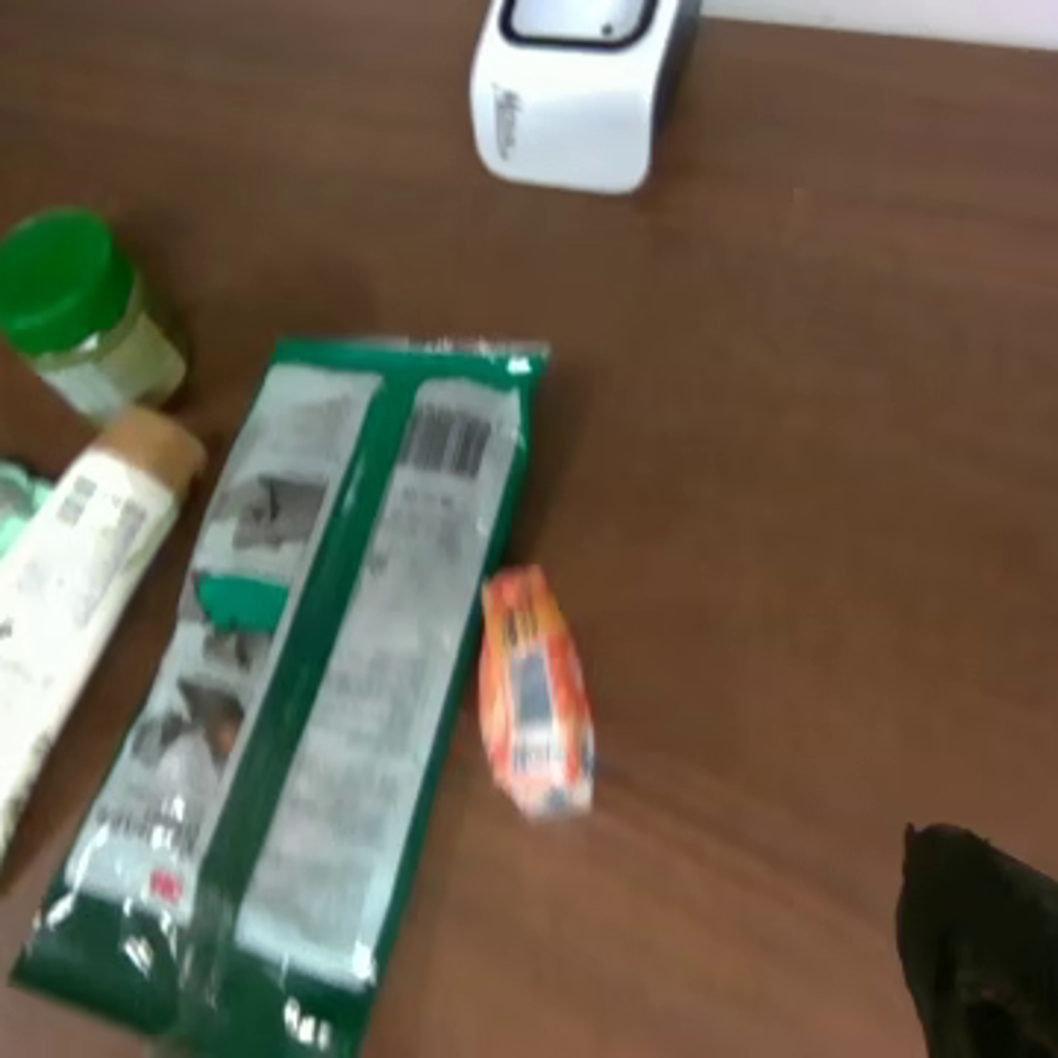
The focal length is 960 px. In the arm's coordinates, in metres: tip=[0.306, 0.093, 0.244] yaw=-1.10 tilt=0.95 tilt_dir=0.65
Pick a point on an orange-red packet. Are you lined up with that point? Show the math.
Orange-red packet: pixel (530, 706)
Going straight down, the gripper lands at: (594, 998)
Offset right in the picture ≈ -0.010 m
Offset up in the picture ≈ 0.084 m
Picture right, in the arm's axes = (cos(yaw), sin(yaw)) = (cos(-1.10), sin(-1.10)) = (0.454, -0.891)
Picture up, in the arm's axes = (-sin(yaw), cos(yaw)) = (0.891, 0.454)
Move = offset right * picture right + offset up * picture up = -0.010 * (0.454, -0.891) + 0.084 * (0.891, 0.454) = (0.070, 0.047) m
Goal = tip + move = (0.306, 0.093) + (0.070, 0.047) = (0.376, 0.140) m
Length of the move = sqrt(0.070^2 + 0.047^2) = 0.084 m
Lined up (within 0.02 m)? 0.084 >= 0.02, so no
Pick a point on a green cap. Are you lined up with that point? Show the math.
Green cap: pixel (60, 274)
Going straight down, the gripper lands at: (594, 998)
Offset right in the picture ≈ -0.201 m
Offset up in the picture ≈ 0.280 m
Picture right, in the arm's axes = (cos(yaw), sin(yaw)) = (cos(-1.10), sin(-1.10)) = (0.454, -0.891)
Picture up, in the arm's axes = (-sin(yaw), cos(yaw)) = (0.891, 0.454)
Move = offset right * picture right + offset up * picture up = -0.201 * (0.454, -0.891) + 0.280 * (0.891, 0.454) = (0.158, 0.306) m
Goal = tip + move = (0.306, 0.093) + (0.158, 0.306) = (0.464, 0.399) m
Length of the move = sqrt(0.158^2 + 0.306^2) = 0.344 m
Lined up (within 0.02 m)? 0.344 >= 0.02, so no
